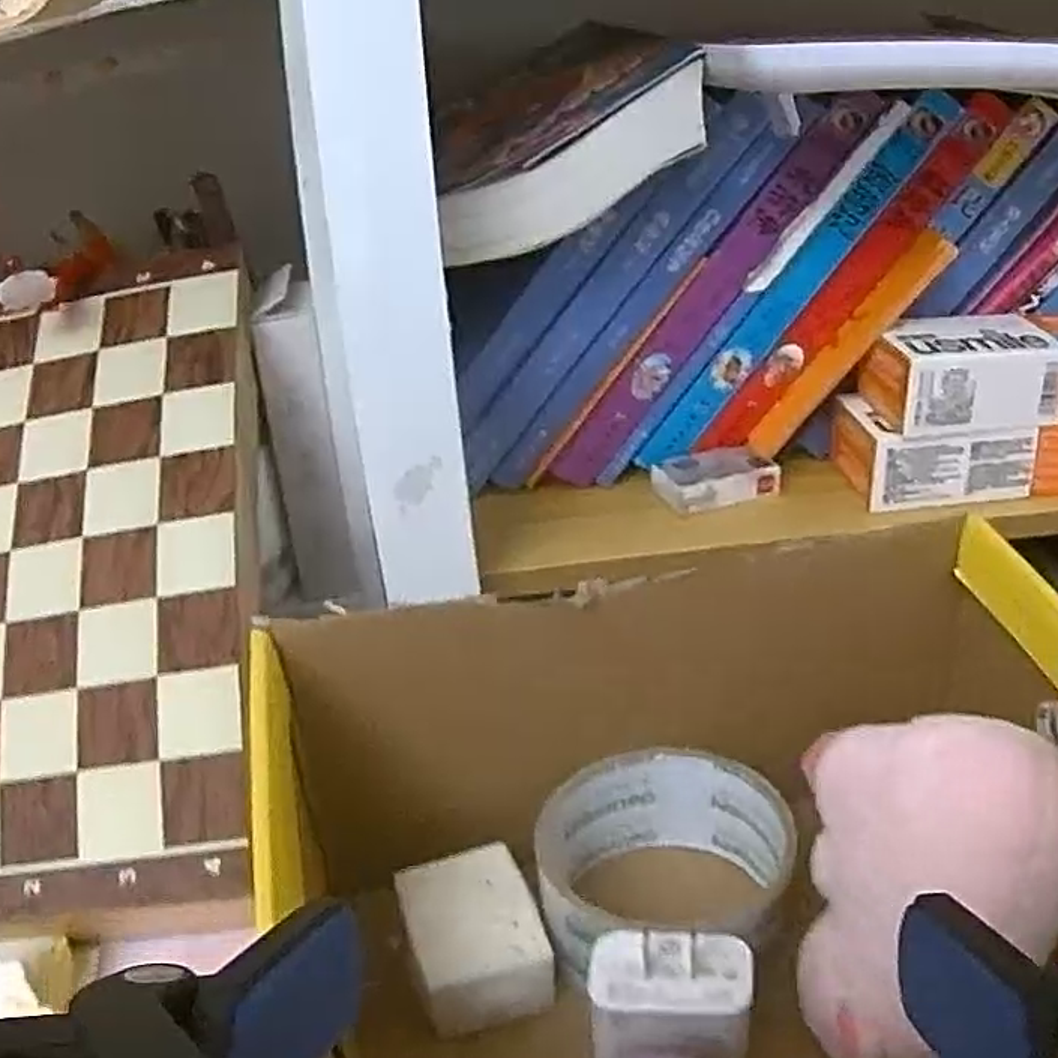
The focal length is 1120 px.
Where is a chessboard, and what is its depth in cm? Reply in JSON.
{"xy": [75, 602], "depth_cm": 37.3}
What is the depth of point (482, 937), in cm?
33.4
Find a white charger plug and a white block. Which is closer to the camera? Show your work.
White charger plug: pixel (671, 1000), depth ≈ 29.3 cm
White block: pixel (476, 940), depth ≈ 33.3 cm
Comparison: 29.3 < 33.3
Closer: white charger plug
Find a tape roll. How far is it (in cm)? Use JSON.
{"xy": [668, 835], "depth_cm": 40.2}
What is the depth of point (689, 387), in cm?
52.7
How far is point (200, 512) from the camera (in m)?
0.393
